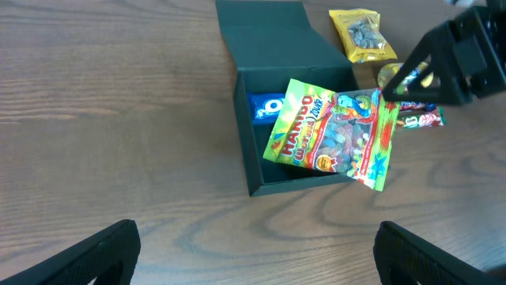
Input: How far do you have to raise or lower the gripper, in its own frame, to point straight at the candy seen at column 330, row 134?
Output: down by 7.9 centimetres
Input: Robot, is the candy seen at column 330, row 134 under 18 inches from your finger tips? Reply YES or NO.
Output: YES
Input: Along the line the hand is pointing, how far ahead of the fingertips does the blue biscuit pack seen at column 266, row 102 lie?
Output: approx. 33.9 centimetres
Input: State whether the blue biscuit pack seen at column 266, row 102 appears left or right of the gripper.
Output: right
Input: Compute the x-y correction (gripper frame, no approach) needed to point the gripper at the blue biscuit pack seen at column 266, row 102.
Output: right by 1.9 centimetres; down by 5.4 centimetres
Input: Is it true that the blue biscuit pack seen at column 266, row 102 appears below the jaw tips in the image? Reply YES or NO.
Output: NO
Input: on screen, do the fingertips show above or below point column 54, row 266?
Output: above
